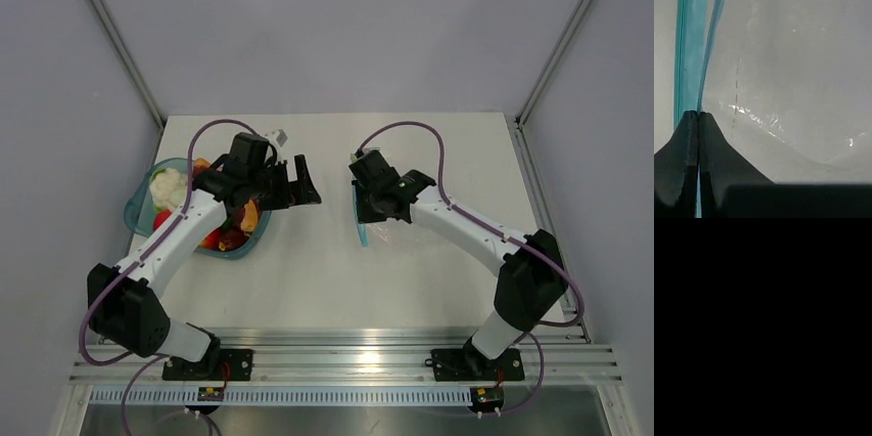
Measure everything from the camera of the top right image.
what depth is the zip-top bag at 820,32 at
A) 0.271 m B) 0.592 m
A
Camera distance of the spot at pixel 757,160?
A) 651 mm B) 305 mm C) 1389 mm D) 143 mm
B
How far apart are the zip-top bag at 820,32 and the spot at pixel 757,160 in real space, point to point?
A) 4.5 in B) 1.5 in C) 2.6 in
A
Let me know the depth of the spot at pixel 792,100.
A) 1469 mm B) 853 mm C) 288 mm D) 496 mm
C
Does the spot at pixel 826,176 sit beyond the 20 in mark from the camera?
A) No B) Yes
A
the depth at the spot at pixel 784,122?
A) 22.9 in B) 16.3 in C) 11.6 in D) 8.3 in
C
